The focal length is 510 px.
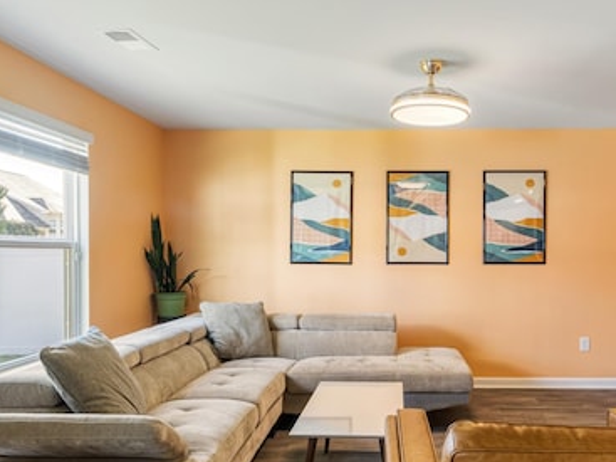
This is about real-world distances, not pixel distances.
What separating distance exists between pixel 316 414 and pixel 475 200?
9.23 ft

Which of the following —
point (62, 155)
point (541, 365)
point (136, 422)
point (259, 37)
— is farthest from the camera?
point (541, 365)

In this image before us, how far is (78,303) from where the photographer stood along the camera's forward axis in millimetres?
3794

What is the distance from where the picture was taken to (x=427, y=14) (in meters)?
2.51

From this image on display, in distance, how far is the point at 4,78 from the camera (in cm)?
309

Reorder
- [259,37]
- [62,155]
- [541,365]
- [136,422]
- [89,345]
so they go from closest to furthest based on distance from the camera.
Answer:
[136,422] < [89,345] < [259,37] < [62,155] < [541,365]

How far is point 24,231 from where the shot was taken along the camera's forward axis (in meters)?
3.33

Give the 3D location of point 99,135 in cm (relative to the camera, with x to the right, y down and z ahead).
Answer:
(-152, -69, 404)

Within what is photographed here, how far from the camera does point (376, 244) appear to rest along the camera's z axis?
4.72 meters

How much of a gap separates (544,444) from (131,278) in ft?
12.8

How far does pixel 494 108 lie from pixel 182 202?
295 centimetres

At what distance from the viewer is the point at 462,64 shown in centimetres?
311

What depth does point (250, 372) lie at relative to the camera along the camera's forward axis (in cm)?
351

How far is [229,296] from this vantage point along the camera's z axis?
4917 millimetres

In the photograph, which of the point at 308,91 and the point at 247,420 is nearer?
the point at 247,420

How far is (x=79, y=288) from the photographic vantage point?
3813mm

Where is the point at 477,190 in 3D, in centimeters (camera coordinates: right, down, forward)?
(158, -37, 461)

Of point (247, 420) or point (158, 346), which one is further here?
point (158, 346)

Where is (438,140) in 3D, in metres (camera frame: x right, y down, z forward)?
(1.23, -0.83, 4.69)

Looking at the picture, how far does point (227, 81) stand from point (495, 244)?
106 inches

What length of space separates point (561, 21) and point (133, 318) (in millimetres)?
3794

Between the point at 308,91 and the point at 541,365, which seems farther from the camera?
the point at 541,365

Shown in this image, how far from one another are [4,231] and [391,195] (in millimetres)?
2994
